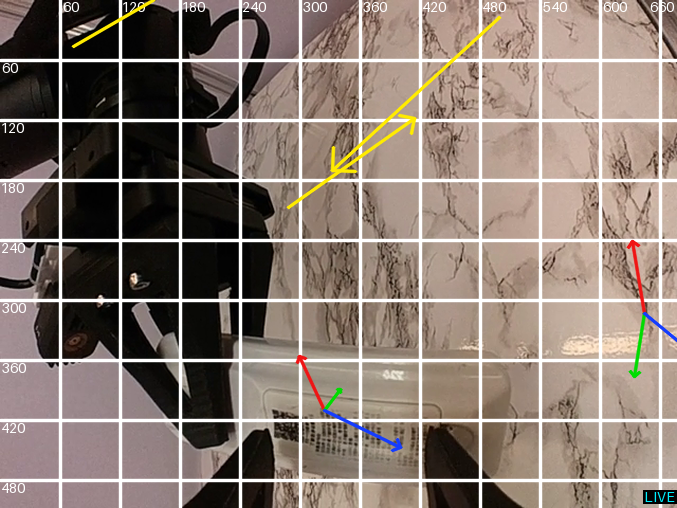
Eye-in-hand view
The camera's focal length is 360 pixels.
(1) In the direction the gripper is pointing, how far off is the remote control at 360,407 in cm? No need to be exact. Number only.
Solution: 1
